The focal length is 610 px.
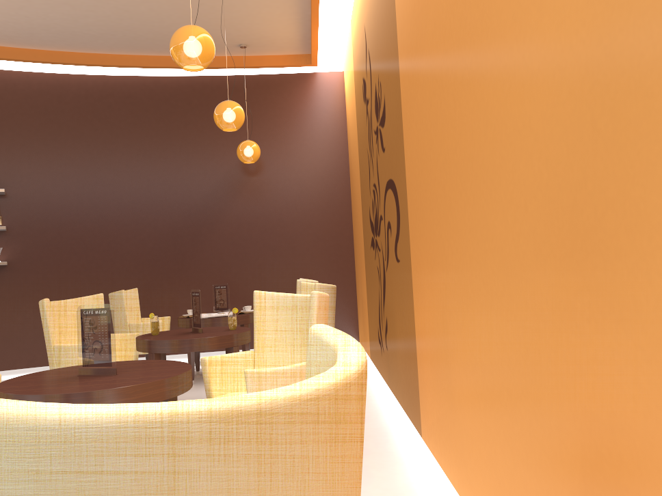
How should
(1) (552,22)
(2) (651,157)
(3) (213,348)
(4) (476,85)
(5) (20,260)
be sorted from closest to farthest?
(2) (651,157)
(1) (552,22)
(4) (476,85)
(3) (213,348)
(5) (20,260)

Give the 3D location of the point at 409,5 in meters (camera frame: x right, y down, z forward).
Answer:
(0.41, -1.28, 3.19)

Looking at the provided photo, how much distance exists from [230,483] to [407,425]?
3745 millimetres

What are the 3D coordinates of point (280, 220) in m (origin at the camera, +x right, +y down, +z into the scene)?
(-0.68, -0.37, 8.17)

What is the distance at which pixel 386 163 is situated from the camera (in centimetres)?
446

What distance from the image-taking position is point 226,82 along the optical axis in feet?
26.8

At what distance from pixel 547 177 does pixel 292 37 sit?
657 cm

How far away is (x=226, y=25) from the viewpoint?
7.02 meters

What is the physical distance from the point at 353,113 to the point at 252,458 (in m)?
6.72

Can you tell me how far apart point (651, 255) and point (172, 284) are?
742cm

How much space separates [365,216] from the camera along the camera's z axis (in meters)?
6.31

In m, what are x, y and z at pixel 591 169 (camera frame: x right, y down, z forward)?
(0.54, -0.16, 1.25)

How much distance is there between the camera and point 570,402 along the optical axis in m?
1.43

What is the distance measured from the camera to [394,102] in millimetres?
3869

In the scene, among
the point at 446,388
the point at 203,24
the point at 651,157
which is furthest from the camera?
the point at 203,24

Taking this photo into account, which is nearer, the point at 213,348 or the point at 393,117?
the point at 393,117

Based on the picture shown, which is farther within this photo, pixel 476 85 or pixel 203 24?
pixel 203 24

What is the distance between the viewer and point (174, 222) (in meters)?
8.01

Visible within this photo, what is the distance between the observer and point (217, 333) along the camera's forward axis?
4544 mm

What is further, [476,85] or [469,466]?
[469,466]

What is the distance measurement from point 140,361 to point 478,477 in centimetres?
188

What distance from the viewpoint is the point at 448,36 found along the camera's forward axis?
2.38 m

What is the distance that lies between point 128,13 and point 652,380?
22.1ft
